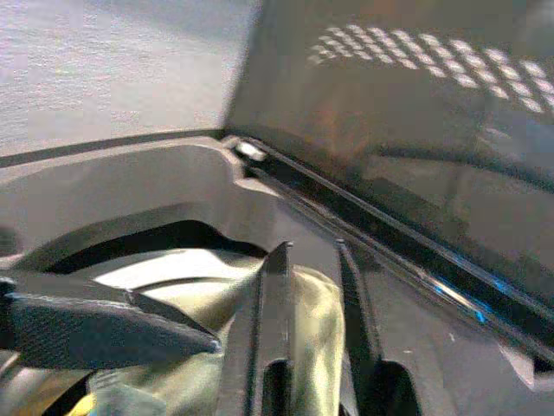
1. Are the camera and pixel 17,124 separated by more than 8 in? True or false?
true
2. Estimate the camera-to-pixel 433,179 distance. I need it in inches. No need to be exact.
Looks like 11 in.
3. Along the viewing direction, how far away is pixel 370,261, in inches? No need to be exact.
4 in from the camera.
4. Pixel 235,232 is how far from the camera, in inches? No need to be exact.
I'd estimate 15 in.
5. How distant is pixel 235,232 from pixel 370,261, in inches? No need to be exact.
Roughly 11 in.
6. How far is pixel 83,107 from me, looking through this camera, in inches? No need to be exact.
The camera is 17 in from pixel 83,107.
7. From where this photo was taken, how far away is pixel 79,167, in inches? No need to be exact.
It's roughly 11 in from the lens.
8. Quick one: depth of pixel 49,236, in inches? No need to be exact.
10 in from the camera.
